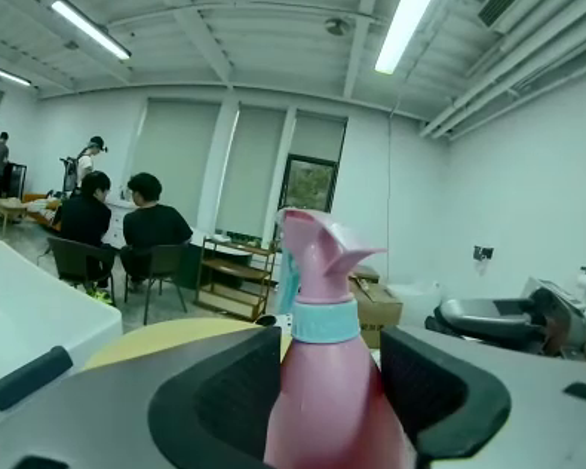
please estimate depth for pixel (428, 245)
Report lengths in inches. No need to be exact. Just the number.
105

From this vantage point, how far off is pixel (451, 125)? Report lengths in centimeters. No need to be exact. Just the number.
210

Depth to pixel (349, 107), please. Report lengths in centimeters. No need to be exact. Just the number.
271

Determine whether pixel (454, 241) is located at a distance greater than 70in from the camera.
Yes.

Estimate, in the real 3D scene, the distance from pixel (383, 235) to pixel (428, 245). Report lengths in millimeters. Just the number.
648

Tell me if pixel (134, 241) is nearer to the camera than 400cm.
Yes.

